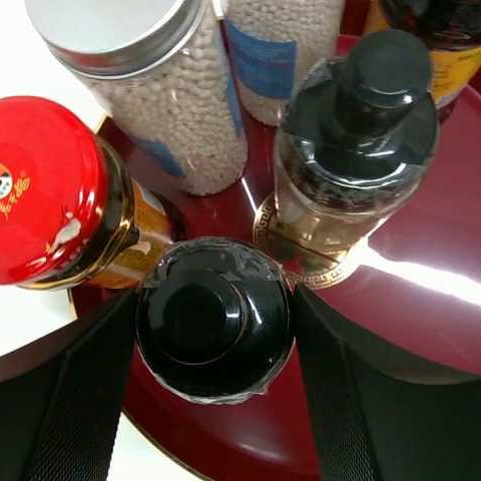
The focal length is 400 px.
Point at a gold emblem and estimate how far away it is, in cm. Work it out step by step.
Pixel: (287, 251)
Endpoints: (254, 224), (352, 272)
Span in pixels = √((352 − 254)² + (272 − 224)²) = 109 px
Real span ≈ 6.7 cm
Distance from the camera = focal length × real span ÷ span in pixels = 400 × 6.7 ÷ 109 = 24.6 cm
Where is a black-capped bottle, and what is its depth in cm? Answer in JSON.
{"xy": [214, 319], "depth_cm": 11.1}
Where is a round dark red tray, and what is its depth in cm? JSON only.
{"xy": [467, 291], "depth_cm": 22.9}
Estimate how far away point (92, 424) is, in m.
0.100
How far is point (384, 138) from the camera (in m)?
0.131
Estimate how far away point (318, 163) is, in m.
0.142
